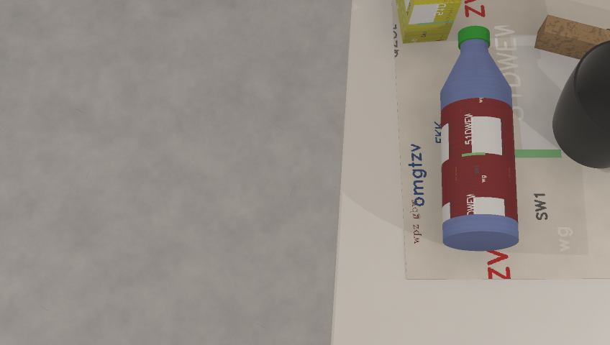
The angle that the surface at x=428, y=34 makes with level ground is 90°.
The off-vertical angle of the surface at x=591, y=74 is 7°.
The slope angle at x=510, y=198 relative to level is 42°.
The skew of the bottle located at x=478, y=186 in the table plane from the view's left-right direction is 88°.
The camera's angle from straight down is 20°.
